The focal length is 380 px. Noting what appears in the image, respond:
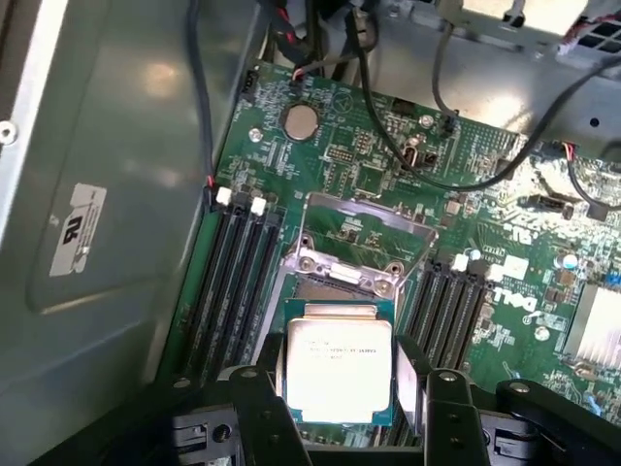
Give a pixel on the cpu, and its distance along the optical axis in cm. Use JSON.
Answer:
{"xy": [338, 368], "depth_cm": 13.9}

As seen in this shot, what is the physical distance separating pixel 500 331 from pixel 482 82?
6.07 inches

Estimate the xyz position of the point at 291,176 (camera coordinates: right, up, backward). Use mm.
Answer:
(-11, 37, -231)

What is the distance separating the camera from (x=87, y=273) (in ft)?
0.45

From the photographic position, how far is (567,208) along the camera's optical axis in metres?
0.22

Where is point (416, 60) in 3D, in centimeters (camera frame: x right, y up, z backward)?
(6.8, 11.2, -24.0)

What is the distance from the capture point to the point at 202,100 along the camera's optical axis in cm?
18.6

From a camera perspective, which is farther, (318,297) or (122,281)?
(318,297)

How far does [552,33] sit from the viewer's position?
0.466 ft

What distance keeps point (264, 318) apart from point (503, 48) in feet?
0.74

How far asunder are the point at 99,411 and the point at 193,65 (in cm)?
17.1

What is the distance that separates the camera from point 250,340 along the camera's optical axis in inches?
9.17

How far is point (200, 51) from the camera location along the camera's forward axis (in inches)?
6.59

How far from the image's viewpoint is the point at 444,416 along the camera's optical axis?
0.08 meters

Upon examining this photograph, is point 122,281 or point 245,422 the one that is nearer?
point 245,422

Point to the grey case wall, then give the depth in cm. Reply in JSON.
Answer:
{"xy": [125, 125], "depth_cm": 13.1}

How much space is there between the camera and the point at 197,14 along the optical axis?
0.489 ft

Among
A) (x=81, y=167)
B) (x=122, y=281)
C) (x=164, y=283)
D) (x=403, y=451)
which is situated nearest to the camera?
(x=403, y=451)

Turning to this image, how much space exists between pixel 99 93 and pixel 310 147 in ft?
0.44
